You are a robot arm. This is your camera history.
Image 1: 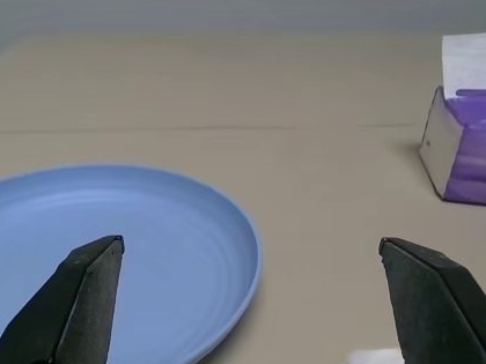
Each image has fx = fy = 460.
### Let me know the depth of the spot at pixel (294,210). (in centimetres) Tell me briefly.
Estimated at 31.0 centimeters.

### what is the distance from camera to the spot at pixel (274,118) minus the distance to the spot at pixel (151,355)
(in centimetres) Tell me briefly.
by 29.8 centimeters

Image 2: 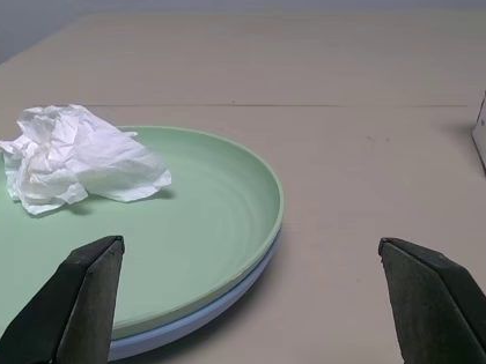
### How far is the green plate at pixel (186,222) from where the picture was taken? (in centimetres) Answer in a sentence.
I'd say 23.6 centimeters.

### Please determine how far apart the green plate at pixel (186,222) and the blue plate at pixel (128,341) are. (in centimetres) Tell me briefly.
Looks like 9.1 centimeters.

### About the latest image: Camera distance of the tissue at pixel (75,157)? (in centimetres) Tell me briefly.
About 24.3 centimeters.

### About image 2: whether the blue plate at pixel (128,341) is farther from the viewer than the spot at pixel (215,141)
No

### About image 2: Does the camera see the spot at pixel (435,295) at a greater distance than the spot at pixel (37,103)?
No

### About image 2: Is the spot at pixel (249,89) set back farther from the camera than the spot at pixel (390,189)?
Yes

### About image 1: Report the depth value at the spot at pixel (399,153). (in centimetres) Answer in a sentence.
The camera is 40.8 centimeters from the spot at pixel (399,153).

